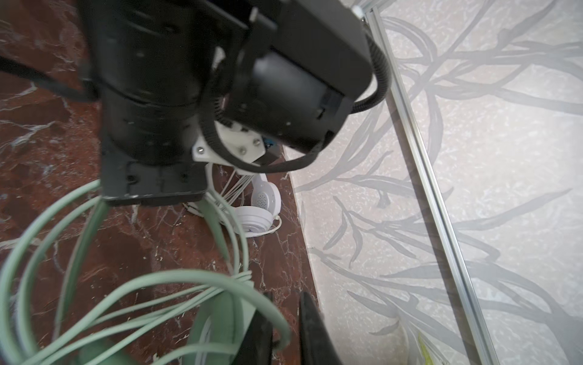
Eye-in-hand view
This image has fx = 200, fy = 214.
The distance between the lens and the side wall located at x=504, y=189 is 17 inches.
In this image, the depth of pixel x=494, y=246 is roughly 18 inches.
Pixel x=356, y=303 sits 25 inches from the camera.
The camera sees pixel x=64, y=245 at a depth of 11 inches.
